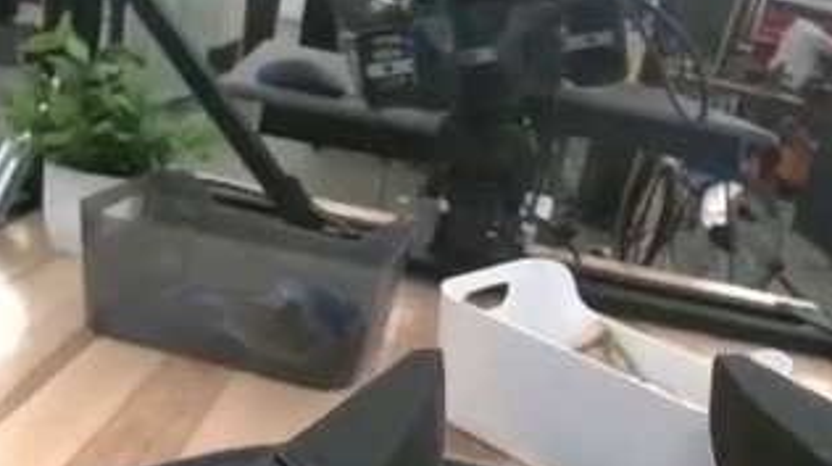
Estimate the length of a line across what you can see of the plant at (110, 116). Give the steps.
Actual size ≈ 11.9 cm
Endpoints: (28, 74), (184, 155)
Apparent size = √((184 − 28)² + (155 − 74)²) = 176 px
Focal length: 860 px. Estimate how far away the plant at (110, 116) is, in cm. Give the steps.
Depth = focal length × actual size ÷ apparent size = 860 × 11.9 ÷ 176 = 58.1 cm
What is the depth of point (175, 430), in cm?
45.2
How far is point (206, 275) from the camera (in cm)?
51.6
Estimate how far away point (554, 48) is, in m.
0.576
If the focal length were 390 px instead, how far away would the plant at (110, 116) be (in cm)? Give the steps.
Depth = focal length × actual size ÷ apparent size = 390 × 11.9 ÷ 176 = 26.4 cm
